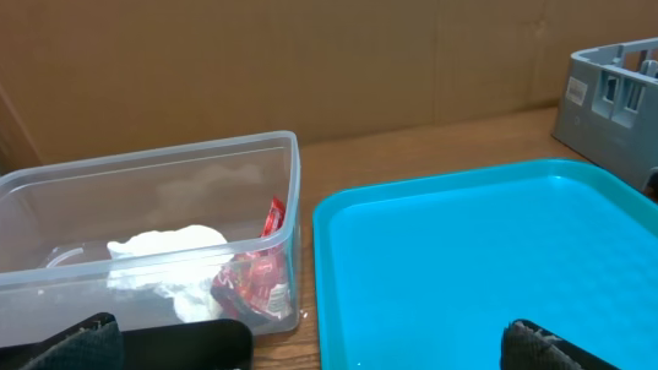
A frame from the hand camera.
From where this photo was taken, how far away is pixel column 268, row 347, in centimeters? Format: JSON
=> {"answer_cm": 29}
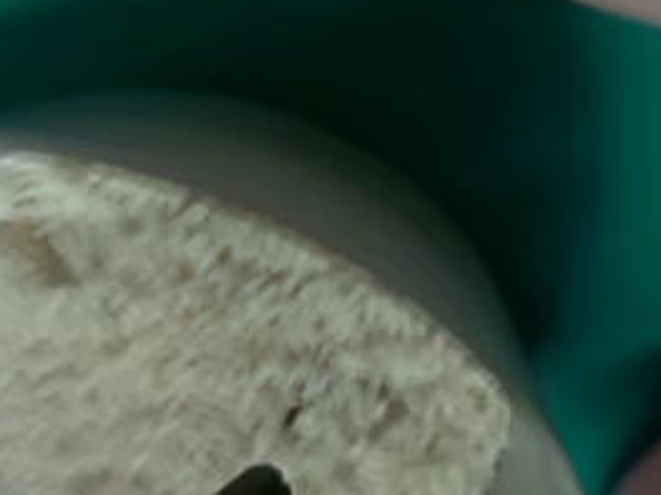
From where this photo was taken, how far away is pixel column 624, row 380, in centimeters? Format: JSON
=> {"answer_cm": 13}
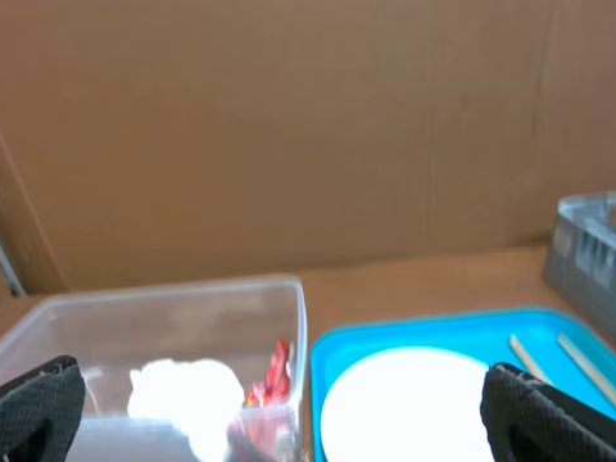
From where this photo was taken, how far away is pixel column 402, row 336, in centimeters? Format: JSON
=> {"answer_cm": 50}
